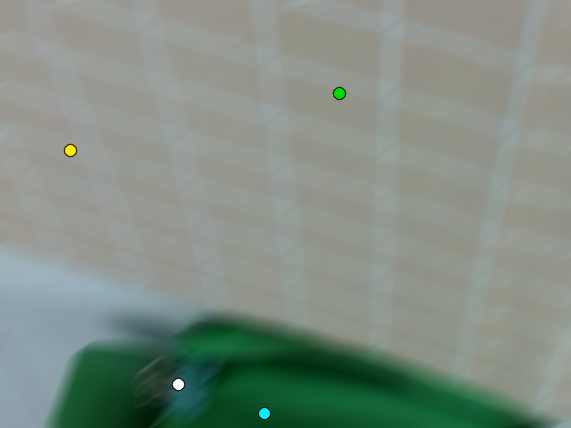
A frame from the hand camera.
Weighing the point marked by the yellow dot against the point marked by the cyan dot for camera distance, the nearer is the point marked by the yellow dot.
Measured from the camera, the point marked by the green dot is 0.415 m away.
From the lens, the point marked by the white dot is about 0.637 m away.
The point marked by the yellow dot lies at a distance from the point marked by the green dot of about 0.167 m.
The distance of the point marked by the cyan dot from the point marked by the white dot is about 0.051 m.
